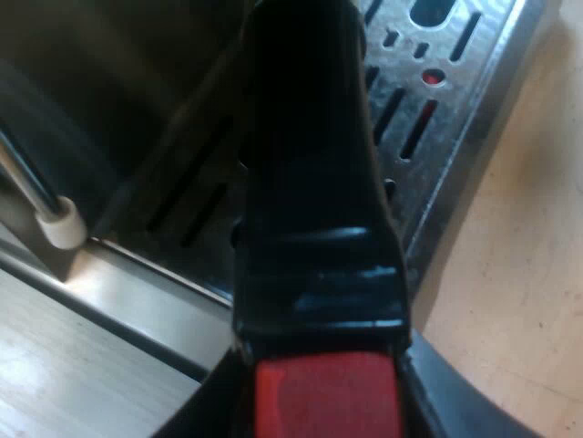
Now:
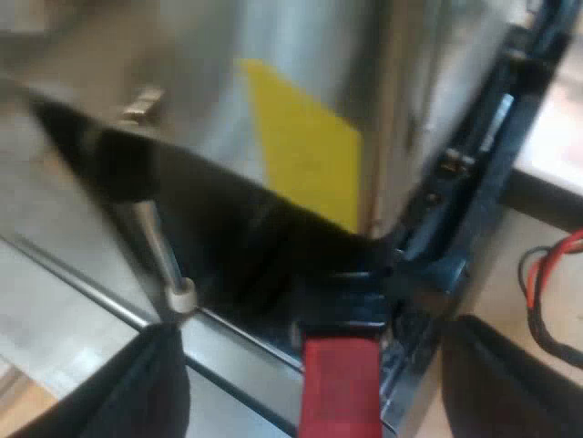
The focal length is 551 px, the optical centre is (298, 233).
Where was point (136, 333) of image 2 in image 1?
[14, 283]
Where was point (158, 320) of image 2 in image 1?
[40, 263]
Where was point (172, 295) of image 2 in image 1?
[43, 223]
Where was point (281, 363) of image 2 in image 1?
[221, 308]
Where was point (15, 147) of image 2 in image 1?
out of view
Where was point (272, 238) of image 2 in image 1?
[199, 139]
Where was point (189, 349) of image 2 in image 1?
[91, 298]
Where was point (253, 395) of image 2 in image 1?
[184, 355]
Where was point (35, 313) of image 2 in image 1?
out of view
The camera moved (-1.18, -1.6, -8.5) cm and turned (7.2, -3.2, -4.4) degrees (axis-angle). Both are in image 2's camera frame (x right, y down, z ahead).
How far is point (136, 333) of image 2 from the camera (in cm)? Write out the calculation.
Same point in image 1: (14, 283)
Lens distortion: small
Without the rotation = (14, 283) rotated by (-7.2, 3.2, 4.4) degrees = (42, 331)
Disparity in x = 42 - 136 = -94 px
Pixels from centre = 42 - 298 = -256 px
Depth = (focal length * move right - pixels from centre * move ahead) / disparity = (551 * (-1.18) - (-256) * (-8.5)) / (-94) = (-650.18 - 2176) / (-94) = -2826.18 / (-94) = 30.1 cm
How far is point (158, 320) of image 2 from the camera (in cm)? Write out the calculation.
Same point in image 1: (40, 263)
Lens distortion: small
Without the rotation = (40, 263) rotated by (-7.2, 3.2, 4.4) degrees = (70, 313)
Disparity in x = 70 - 158 = -88 px
Pixels from centre = 70 - 298 = -228 px
Depth = (focal length * move right - pixels from centre * move ahead) / disparity = (551 * (-1.18) - (-228) * (-8.5)) / (-88) = (-650.18 - 1938) / (-88) = -2588.18 / (-88) = 29.4 cm
